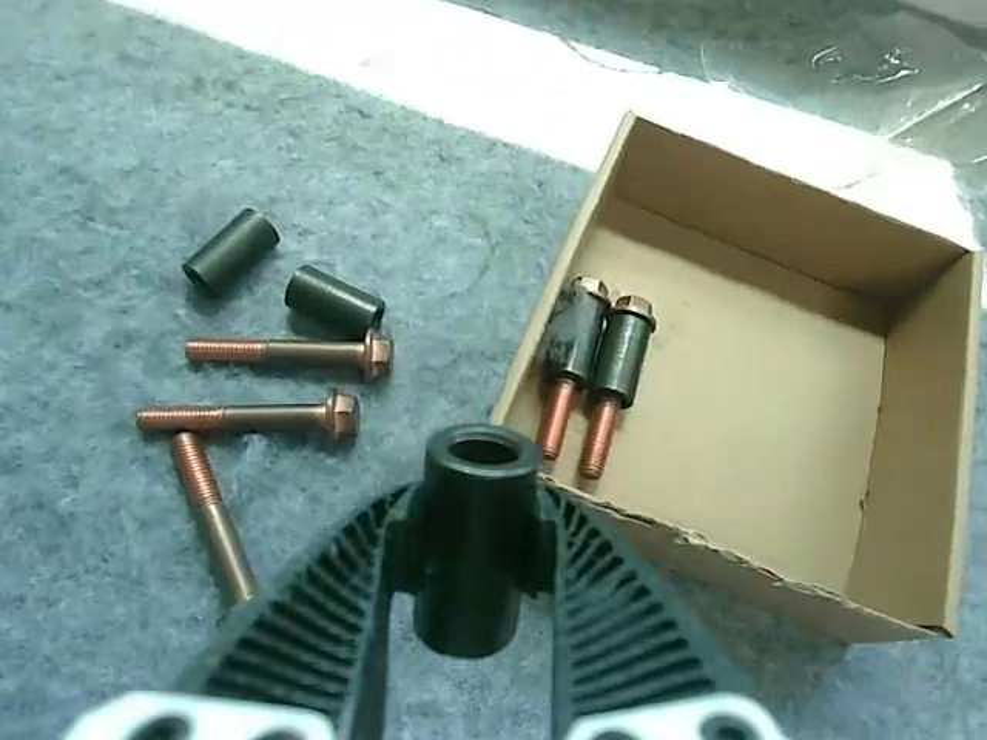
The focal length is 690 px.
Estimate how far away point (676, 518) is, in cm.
25.6
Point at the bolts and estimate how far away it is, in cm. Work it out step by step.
Pixel: (264, 413)
Opposite edges: (136, 415), (358, 415)
Span in the image = 358 − 136 = 222 px
Actual span ≈ 7.5 cm
Distance from the camera = focal length × actual span / span in the image = 690 × 7.5 / 222 = 23.3 cm
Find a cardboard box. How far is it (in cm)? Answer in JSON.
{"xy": [910, 447], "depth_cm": 25.5}
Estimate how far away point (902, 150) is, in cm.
35.5
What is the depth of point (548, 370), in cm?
26.1
